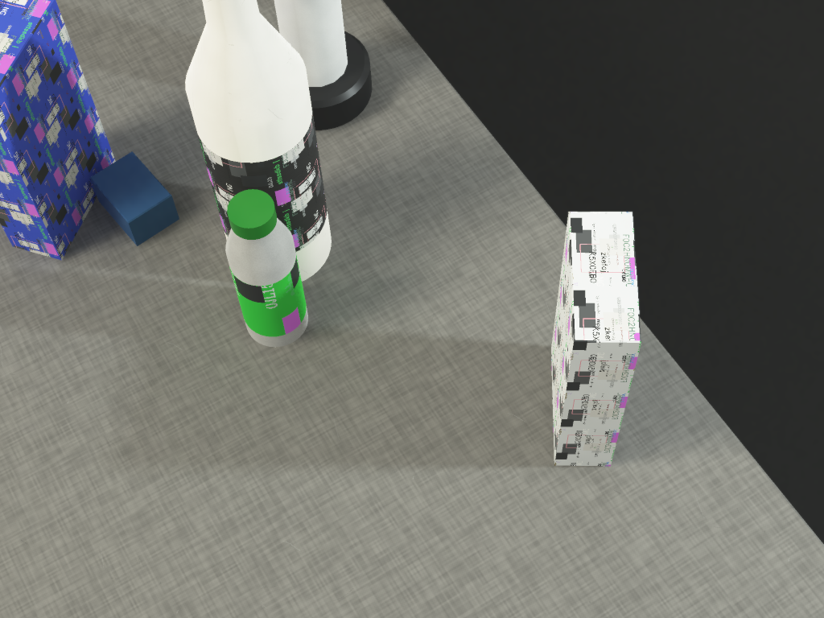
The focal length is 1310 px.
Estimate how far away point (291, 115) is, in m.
0.808
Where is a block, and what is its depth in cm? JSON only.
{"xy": [134, 198], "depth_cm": 96.1}
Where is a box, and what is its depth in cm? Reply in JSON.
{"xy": [594, 336], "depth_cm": 73.1}
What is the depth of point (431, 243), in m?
0.972
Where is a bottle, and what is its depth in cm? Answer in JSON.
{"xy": [265, 270], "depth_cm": 84.6}
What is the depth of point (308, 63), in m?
0.984
